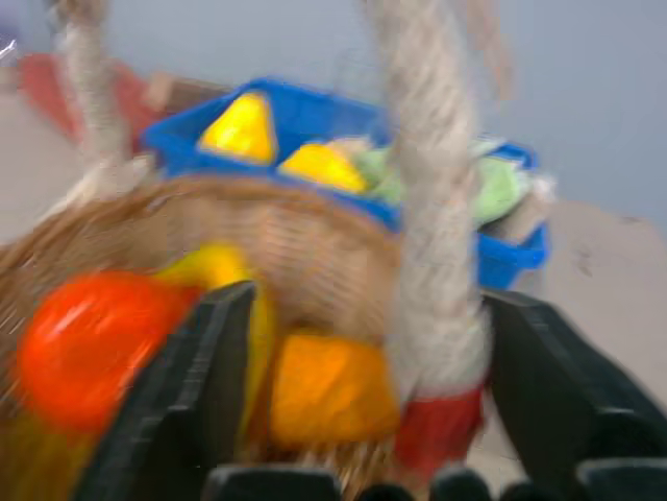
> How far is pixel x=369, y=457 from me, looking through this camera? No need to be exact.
18 cm
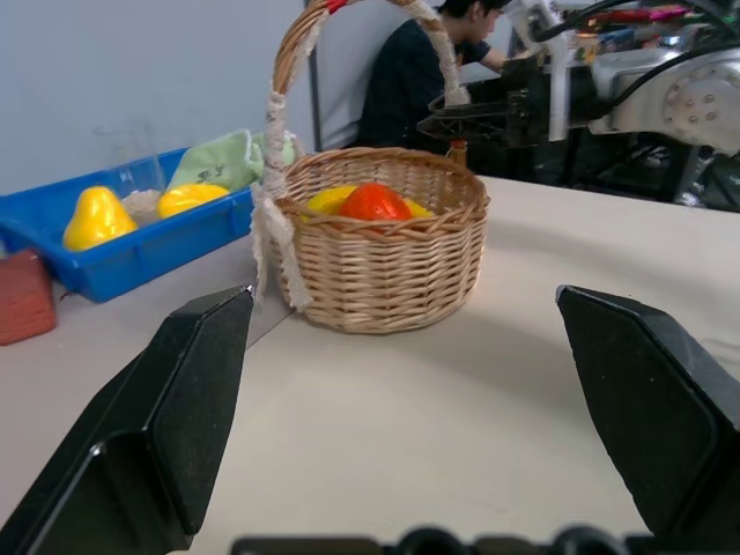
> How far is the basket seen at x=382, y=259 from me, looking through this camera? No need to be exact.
33 cm
